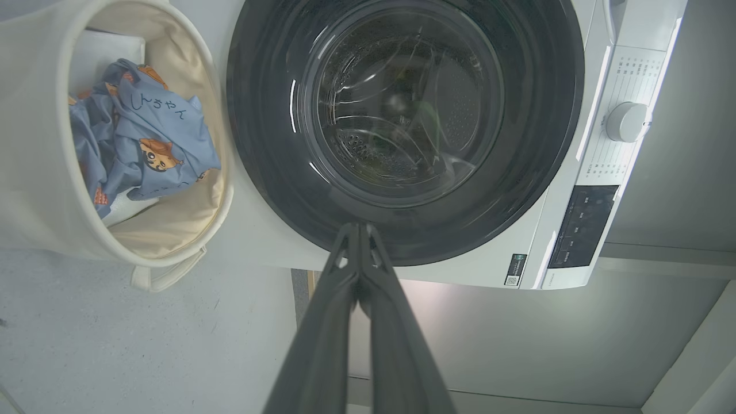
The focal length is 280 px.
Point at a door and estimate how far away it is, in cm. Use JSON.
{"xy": [541, 114], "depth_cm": 38.7}
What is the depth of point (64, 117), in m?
0.216
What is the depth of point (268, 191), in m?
0.464
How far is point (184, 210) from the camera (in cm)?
43.5
